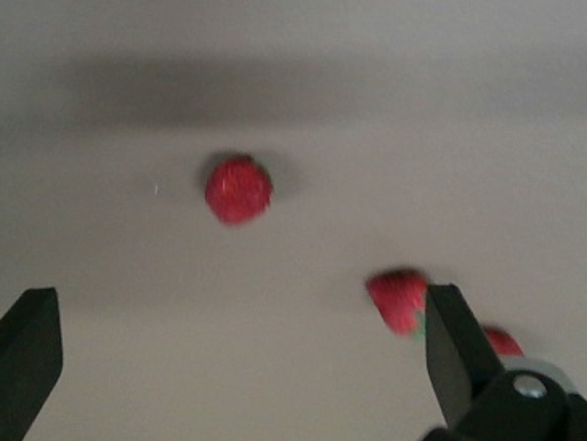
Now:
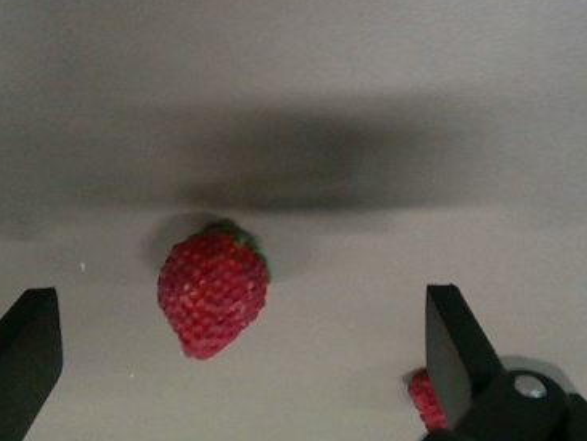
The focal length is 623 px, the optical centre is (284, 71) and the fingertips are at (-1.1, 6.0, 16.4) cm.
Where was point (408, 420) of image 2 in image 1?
[371, 323]
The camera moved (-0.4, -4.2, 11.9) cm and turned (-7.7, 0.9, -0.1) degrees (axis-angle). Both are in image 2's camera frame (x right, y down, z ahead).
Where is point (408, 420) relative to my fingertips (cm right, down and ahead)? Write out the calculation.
In image 1: (371, 323)
Lens distortion: small
Corrected for the turn = (371, 323) rotated by (7.7, -0.9, 0.1) degrees = (357, 230)
Shift in y = 230 − 420 = -190 px
Pixels from centre = 230 − 71 = 159 px
Depth = (focal length × move down − pixels from centre × move ahead) ÷ shift = (623 × (-4.2) − 159 × 11.9) ÷ (-190) = (-2616.6 − 1892.1) ÷ (-190) = -4508.7 ÷ (-190) = 23.7 cm
Right of the camera ≈ 4.7 cm
Down from the camera ≈ 13.5 cm
Offset = (right, down, depth) − fingertips = (4.7, 13.5, 23.7) − (-1.1, 6.0, 16.4) = (5.8, 7.5, 7.3) cm
If I closed now, would that point be between the fingertips? no
